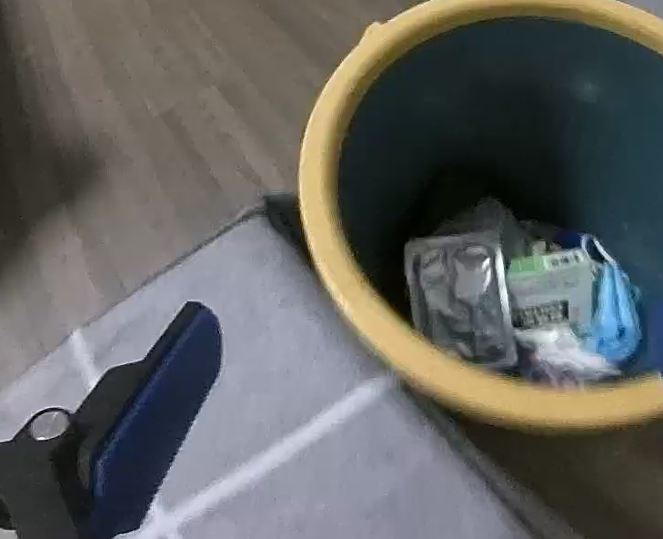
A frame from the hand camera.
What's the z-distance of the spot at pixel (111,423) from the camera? 8.5 cm.
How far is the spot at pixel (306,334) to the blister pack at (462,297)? 14.9 cm.
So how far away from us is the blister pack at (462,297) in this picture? 37.3 cm.
